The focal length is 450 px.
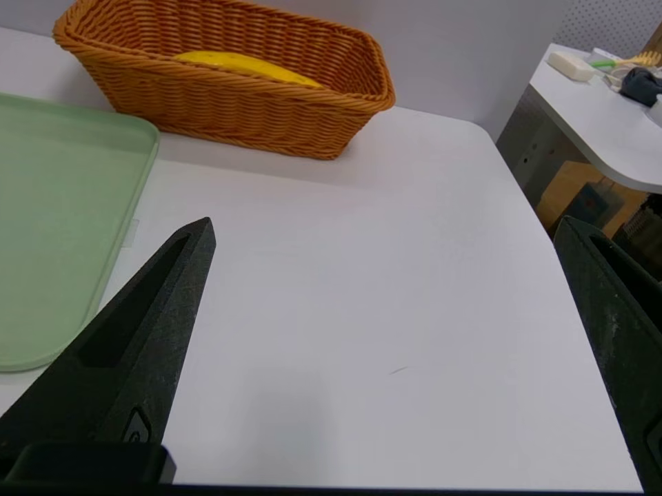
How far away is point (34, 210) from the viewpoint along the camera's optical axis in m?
0.331

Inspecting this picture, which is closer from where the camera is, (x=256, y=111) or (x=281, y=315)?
(x=281, y=315)

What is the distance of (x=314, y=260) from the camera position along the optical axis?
1.188ft

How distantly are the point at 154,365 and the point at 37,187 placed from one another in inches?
13.21

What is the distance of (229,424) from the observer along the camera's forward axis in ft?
0.832

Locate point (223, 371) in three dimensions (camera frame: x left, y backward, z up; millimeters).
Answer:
(66, -276, -76)

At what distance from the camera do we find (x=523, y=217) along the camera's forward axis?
0.478m

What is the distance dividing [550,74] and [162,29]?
0.743m

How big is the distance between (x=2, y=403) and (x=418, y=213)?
34.8 cm

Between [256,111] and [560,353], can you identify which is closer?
[560,353]

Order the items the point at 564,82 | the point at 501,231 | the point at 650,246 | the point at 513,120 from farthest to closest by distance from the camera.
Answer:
the point at 650,246
the point at 513,120
the point at 564,82
the point at 501,231

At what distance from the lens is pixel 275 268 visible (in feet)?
1.136

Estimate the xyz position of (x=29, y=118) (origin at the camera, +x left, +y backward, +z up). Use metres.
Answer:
(0.269, -0.405, 0.116)

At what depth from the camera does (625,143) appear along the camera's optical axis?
713 millimetres

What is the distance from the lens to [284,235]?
374mm

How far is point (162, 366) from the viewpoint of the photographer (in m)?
0.085

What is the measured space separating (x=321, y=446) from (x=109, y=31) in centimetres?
42.9

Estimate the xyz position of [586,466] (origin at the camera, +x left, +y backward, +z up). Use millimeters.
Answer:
(-167, -283, -142)

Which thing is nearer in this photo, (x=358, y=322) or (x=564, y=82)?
(x=358, y=322)

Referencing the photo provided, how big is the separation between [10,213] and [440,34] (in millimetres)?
486

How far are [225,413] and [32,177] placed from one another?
0.812 feet

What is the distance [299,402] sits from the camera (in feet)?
0.893

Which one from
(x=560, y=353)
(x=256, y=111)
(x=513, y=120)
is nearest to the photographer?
(x=560, y=353)
